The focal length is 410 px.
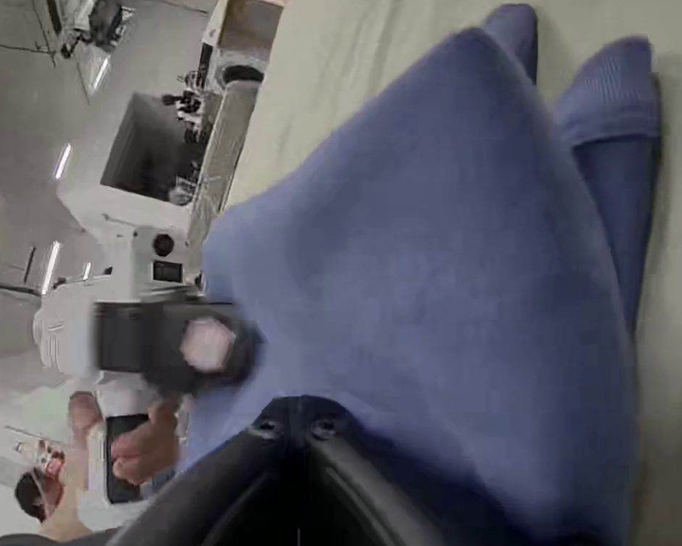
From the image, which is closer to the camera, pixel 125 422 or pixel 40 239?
pixel 125 422

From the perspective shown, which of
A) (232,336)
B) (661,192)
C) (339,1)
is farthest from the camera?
(339,1)

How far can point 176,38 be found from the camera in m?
6.568

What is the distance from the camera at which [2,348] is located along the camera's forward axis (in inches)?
209.94

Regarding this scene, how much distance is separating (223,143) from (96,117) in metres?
6.245

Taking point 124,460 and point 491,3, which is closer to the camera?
point 491,3

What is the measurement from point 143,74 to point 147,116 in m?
0.849

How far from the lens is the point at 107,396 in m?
0.242

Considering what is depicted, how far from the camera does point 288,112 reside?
1.577ft

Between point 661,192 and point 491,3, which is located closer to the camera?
point 661,192

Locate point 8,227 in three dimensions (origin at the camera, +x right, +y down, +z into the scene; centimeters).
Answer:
(-575.7, -64.5, 551.1)

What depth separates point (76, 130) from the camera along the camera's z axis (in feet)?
21.559

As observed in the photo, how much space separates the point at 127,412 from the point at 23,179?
7786 mm

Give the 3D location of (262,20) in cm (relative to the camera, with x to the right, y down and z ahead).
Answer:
(-53.6, -178.3, 249.3)

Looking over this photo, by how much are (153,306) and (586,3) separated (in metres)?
0.201

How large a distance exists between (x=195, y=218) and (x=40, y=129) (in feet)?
20.994

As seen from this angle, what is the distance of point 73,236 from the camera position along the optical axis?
22.668ft

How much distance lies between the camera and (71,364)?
220 mm

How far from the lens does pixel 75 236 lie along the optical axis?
22.719 feet

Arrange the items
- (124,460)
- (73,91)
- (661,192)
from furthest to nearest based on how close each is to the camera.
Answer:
(73,91) → (124,460) → (661,192)

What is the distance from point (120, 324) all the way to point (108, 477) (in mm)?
140

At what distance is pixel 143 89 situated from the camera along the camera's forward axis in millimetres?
6473

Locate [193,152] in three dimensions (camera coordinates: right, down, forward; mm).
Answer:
(-2692, -2184, 6933)
